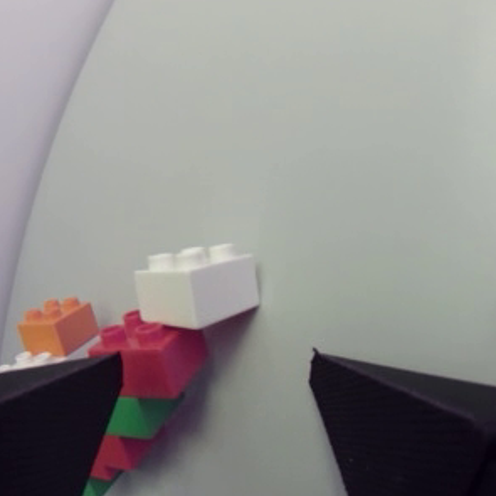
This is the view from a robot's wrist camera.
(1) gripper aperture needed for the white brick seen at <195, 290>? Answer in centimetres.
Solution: 2.7 centimetres
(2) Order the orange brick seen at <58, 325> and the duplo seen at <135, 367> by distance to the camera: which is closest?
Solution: the duplo
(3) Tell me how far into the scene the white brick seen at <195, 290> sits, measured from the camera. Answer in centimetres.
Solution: 12.0 centimetres
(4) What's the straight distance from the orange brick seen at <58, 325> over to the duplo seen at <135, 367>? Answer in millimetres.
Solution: 73 millimetres
